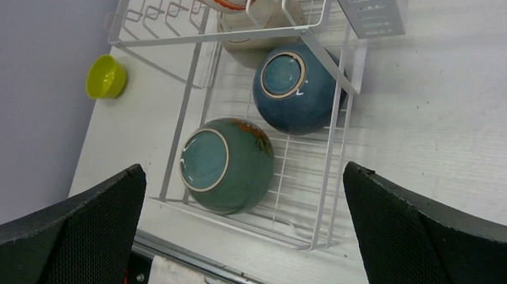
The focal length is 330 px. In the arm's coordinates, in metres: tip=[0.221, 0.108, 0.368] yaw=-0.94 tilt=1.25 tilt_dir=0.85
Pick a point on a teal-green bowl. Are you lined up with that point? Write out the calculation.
Teal-green bowl: at (224, 165)
Going straight down, the gripper lands at: (395, 206)
Gap right in the picture ≈ -0.193 m
Gap up in the picture ≈ 0.055 m
Picture right, in the arm's axes = (cos(yaw), sin(yaw)) = (cos(-0.94), sin(-0.94)) = (0.590, -0.808)
Picture up, in the arm's axes = (-sin(yaw), cos(yaw)) = (0.808, 0.590)
Move = gap right × picture right + gap up × picture up = -0.193 × (0.590, -0.808) + 0.055 × (0.808, 0.590) = (-0.069, 0.188) m
New position = tip + move = (0.221, 0.108) + (-0.069, 0.188) = (0.152, 0.296) m
Distance to move = √((-0.069)² + 0.188²) = 0.200 m
Lined up (within 0.02 m)? 0.200 ≥ 0.02, so no
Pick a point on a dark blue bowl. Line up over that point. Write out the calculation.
Dark blue bowl: at (296, 89)
Going straight down, the gripper lands at: (395, 206)
Gap right in the picture ≈ -0.084 m
Gap up in the picture ≈ 0.146 m
Picture right, in the arm's axes = (cos(yaw), sin(yaw)) = (cos(-0.94), sin(-0.94)) = (0.590, -0.808)
Picture up, in the arm's axes = (-sin(yaw), cos(yaw)) = (0.808, 0.590)
Move = gap right × picture right + gap up × picture up = -0.084 × (0.590, -0.808) + 0.146 × (0.808, 0.590) = (0.068, 0.154) m
New position = tip + move = (0.221, 0.108) + (0.068, 0.154) = (0.289, 0.262) m
Distance to move = √(0.068² + 0.154²) = 0.168 m
Lined up already (within 0.02 m)? 0.168 ≥ 0.02, so no
